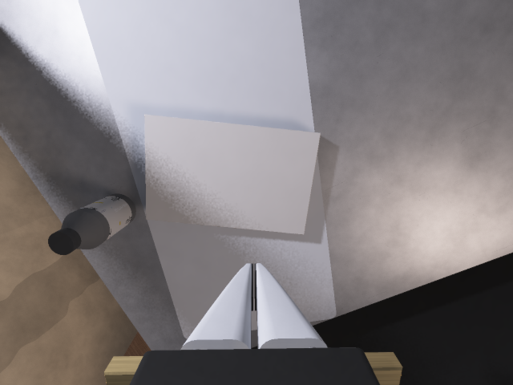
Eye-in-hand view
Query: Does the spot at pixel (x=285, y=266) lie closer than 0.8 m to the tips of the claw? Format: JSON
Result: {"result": true}
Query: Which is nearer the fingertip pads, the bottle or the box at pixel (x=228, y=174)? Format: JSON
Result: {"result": "box"}
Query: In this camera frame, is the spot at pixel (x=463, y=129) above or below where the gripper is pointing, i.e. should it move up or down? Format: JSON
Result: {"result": "up"}
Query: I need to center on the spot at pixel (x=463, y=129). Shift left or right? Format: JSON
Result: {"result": "right"}
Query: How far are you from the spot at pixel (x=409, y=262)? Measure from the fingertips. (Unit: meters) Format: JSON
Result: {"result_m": 0.413}
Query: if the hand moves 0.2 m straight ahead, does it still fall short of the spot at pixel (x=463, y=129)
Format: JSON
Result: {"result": true}
